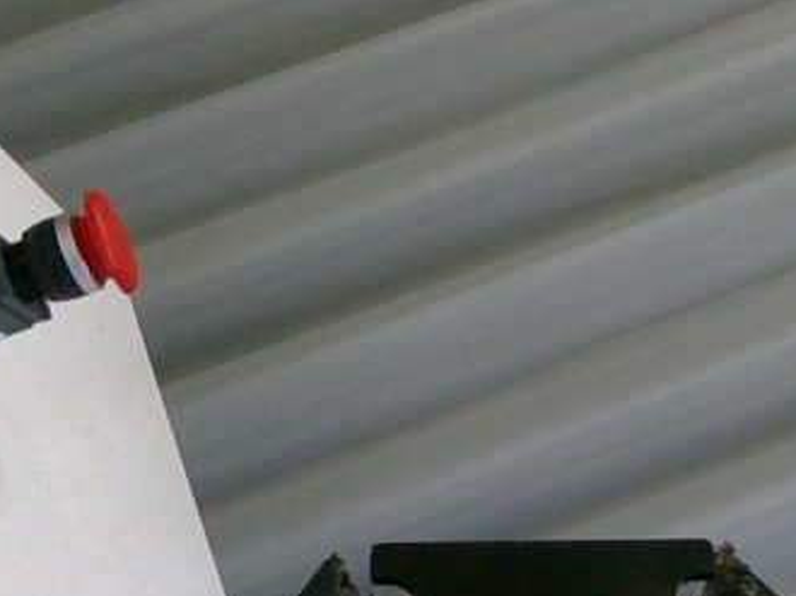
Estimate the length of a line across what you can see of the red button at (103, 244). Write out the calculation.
True size ≈ 3.4 cm
Endpoints: (84, 195), (122, 289)
Size in the image = √((122 − 84)² + (289 − 195)²) = 101 px
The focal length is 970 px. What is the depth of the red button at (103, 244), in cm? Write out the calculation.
Depth = focal length × true size ÷ size in the image = 970 × 3.4 ÷ 101 = 32.7 cm
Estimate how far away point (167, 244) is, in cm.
91.8
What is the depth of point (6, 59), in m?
0.935
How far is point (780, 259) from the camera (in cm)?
97.4
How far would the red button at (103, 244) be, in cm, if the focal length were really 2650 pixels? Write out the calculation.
Depth = focal length × true size ÷ size in the image = 2650 × 3.4 ÷ 101 = 89.2 cm
